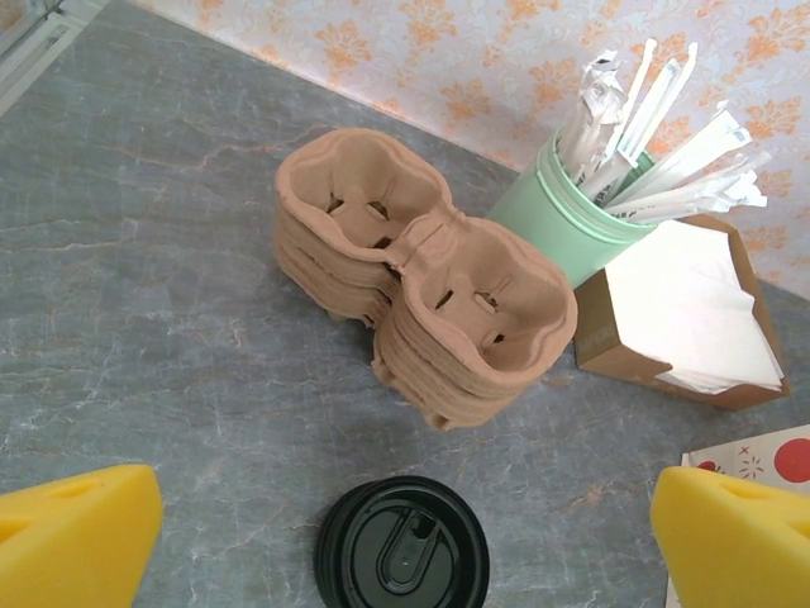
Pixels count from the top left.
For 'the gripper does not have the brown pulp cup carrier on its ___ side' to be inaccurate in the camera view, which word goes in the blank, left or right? Right.
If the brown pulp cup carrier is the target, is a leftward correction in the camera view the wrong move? Yes.
